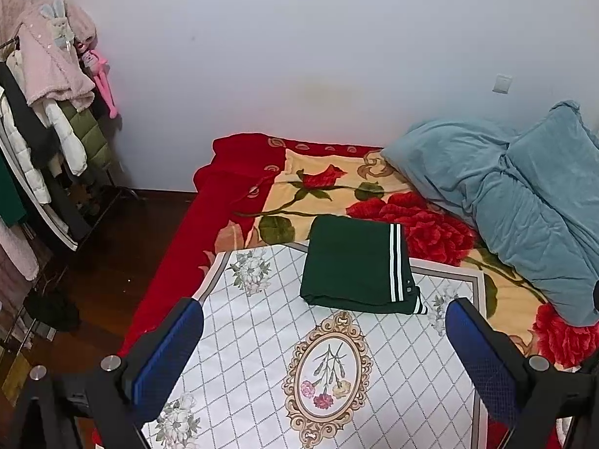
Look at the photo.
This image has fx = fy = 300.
Find the true width of the dark green garment located at [357, 265].
A. 76.2 centimetres
B. 30.2 centimetres
C. 48.0 centimetres
B. 30.2 centimetres
